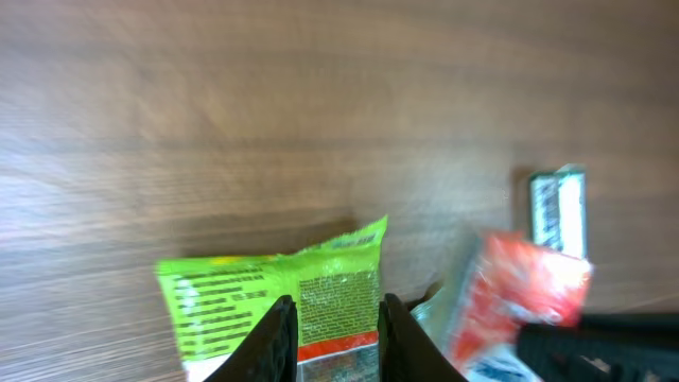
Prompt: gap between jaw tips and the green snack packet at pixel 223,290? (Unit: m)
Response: 0.114

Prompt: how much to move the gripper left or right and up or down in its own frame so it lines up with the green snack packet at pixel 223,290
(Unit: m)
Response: left 0.063, then down 0.059

